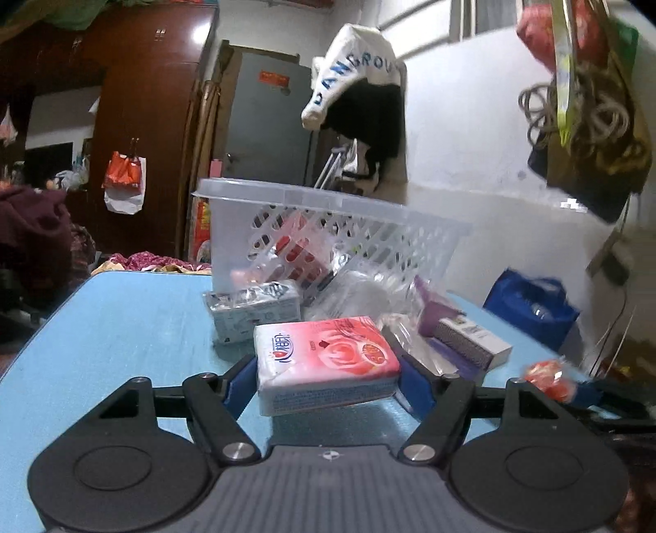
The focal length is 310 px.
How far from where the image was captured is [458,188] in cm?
99.7

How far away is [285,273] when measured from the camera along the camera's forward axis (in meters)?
0.26

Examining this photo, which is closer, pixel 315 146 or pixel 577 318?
pixel 577 318

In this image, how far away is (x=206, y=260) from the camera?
244.8cm

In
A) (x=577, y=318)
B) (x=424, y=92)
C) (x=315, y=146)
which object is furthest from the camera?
(x=315, y=146)

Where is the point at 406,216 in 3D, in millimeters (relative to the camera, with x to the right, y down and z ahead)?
(71, -67, 262)

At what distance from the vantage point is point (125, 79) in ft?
4.92

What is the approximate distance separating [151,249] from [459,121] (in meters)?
2.21

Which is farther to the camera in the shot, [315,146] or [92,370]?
[315,146]

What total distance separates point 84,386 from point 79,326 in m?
0.09

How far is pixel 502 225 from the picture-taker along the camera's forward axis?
822mm

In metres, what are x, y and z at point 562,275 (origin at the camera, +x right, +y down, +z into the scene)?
(0.621, -0.043, 0.632)

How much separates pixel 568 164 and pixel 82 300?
31.33 inches

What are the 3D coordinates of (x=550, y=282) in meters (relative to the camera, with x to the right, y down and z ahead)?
(0.597, -0.025, 0.661)

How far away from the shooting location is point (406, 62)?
1203 mm

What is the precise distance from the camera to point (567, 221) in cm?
60.8

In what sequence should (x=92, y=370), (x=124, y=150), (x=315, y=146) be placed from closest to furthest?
(x=92, y=370), (x=124, y=150), (x=315, y=146)

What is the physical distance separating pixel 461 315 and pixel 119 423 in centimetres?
25.6

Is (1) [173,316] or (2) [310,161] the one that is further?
(2) [310,161]

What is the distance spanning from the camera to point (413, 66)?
1163 mm

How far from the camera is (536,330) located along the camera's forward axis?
0.56 metres

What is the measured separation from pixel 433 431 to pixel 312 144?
9.512 ft

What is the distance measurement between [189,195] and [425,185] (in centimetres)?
194.5
